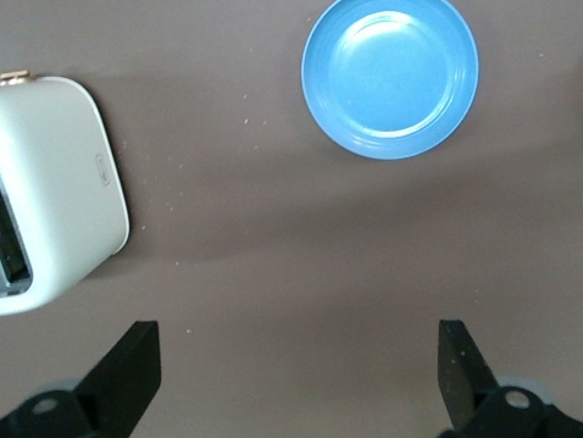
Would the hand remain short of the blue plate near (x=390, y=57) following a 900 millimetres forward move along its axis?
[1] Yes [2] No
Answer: [2]
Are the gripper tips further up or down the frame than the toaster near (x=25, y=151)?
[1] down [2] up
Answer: [1]
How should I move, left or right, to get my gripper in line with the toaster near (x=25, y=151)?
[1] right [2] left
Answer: [2]
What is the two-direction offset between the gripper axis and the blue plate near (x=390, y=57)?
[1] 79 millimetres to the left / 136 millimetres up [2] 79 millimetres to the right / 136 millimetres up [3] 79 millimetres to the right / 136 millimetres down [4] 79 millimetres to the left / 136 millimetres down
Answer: [2]
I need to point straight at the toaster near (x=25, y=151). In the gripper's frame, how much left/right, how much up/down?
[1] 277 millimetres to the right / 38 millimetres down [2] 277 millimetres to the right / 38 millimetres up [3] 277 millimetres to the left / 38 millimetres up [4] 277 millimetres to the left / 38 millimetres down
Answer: [3]
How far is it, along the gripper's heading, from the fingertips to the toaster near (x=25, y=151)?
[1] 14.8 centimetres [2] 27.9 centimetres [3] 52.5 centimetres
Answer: [2]
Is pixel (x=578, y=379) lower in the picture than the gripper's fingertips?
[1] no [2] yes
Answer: [2]
